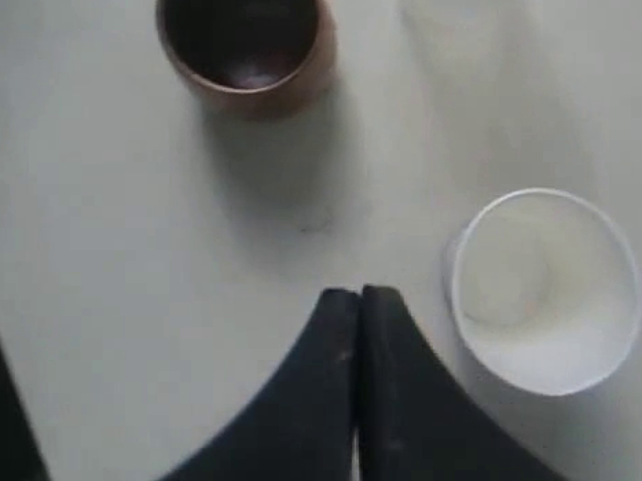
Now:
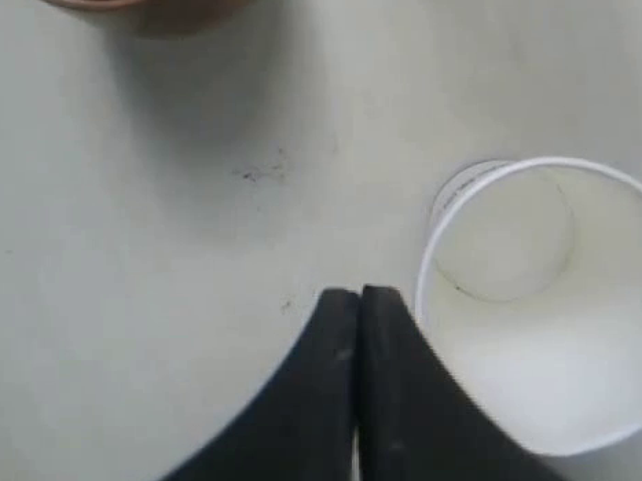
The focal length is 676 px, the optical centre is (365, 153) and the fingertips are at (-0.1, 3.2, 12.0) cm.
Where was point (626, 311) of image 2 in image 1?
[588, 313]
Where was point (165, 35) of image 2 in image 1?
[264, 120]
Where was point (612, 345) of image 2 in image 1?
[581, 338]
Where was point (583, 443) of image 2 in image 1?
[564, 390]
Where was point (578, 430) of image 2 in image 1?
[560, 385]
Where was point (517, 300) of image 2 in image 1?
[510, 325]
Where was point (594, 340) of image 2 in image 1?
[568, 338]
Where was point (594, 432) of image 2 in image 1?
[571, 385]
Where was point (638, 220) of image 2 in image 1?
[590, 237]
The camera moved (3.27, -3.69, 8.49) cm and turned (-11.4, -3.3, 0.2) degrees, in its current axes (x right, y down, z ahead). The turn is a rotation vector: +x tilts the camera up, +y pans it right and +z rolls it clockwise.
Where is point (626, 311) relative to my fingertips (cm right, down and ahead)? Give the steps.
In image 1: (588, 313)
Lens distortion: small
Without the rotation = (588, 313) rotated by (11.4, 3.3, -0.2) degrees = (626, 177)
Disparity in y = 177 − 311 = -134 px
Pixels from centre = 177 − 153 = 24 px
Depth = (focal length × move down − pixels from centre × move ahead) ÷ disparity = (676 × (-3.69) − 24 × 8.49) ÷ (-134) = (-2494.44 − 203.76) ÷ (-134) = -2698.2 ÷ (-134) = 20.1 cm
Right of the camera = (x − centre x) × depth ÷ focal length = (626 − 365) × 20.1 ÷ 676 = 7.8 cm
Down from the camera = (y − centre y) × depth ÷ focal length = (311 − 153) × 20.1 ÷ 676 = 4.7 cm
Offset = (right, down, depth) − fingertips = (7.8, 4.7, 20.1) − (-0.1, 3.2, 12.0) = (7.9, 1.5, 8.1) cm
Is that point where the fingertips would close? no
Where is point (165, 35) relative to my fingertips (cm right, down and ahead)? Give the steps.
In image 1: (264, 120)
Lens distortion: small
Without the rotation = (264, 120) rotated by (11.4, 3.3, -0.2) degrees = (301, -17)
Disparity in x = 301 − 165 = 136 px
Pixels from centre = 301 − 365 = -64 px
Depth = (focal length × move right − pixels from centre × move ahead) ÷ disparity = (676 × 3.27 − (-64) × 8.49) ÷ 136 = (2210.52 − (-543.36)) ÷ 136 = 2753.88 ÷ 136 = 20.2 cm
Right of the camera = (x − centre x) × depth ÷ focal length = (165 − 365) × 20.2 ÷ 676 = -6.0 cm
Down from the camera = (y − centre y) × depth ÷ focal length = (35 − 153) × 20.2 ÷ 676 = -3.5 cm
Offset = (right, down, depth) − fingertips = (-6.0, -3.5, 20.2) − (-0.1, 3.2, 12.0) = (-5.9, -6.7, 8.2) cm
Is that point where the fingertips would close? no
